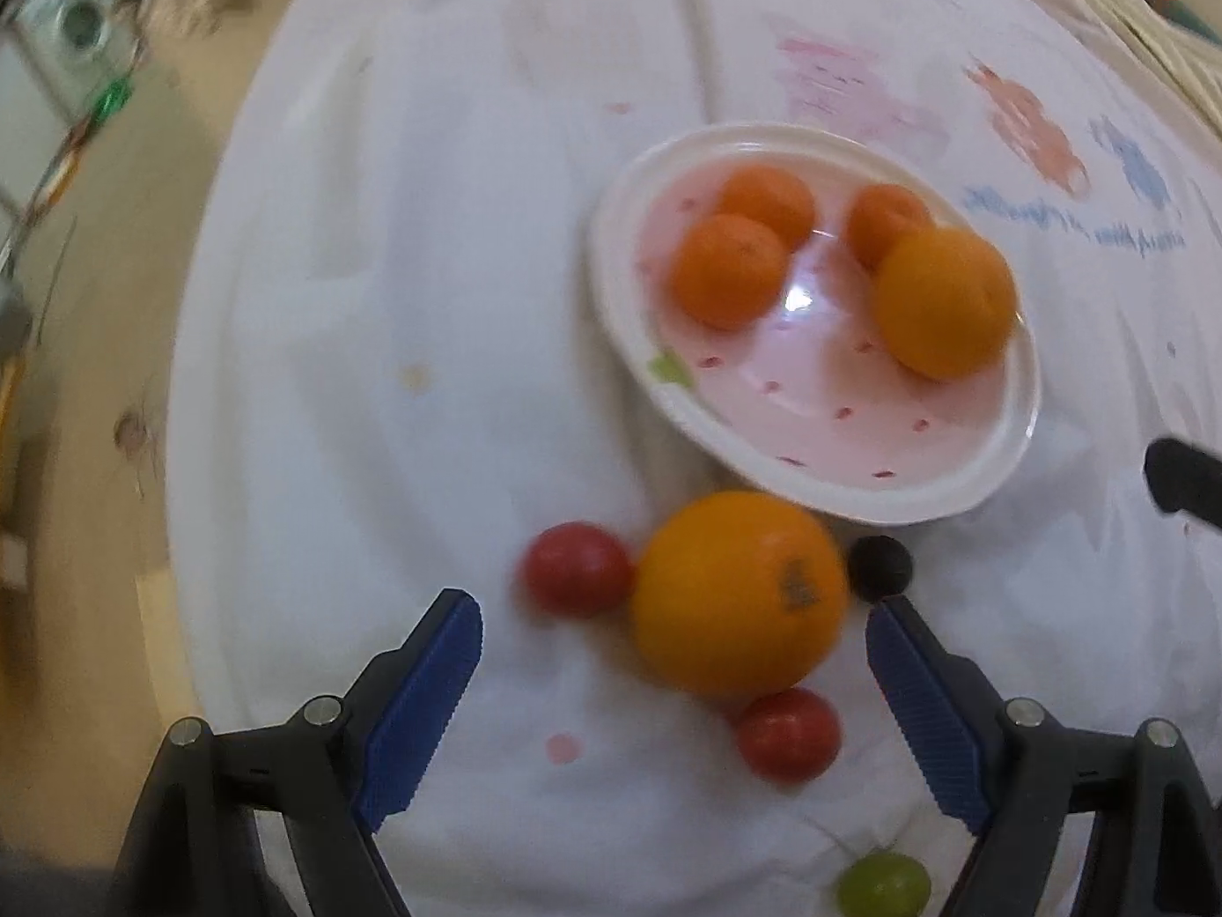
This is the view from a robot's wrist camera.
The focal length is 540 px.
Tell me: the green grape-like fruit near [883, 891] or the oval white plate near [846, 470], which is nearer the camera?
green grape-like fruit

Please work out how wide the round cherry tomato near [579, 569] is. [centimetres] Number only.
3.4

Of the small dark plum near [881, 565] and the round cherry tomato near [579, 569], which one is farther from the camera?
small dark plum

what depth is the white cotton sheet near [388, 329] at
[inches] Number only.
6.4

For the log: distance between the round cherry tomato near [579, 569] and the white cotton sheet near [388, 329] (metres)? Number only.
0.102

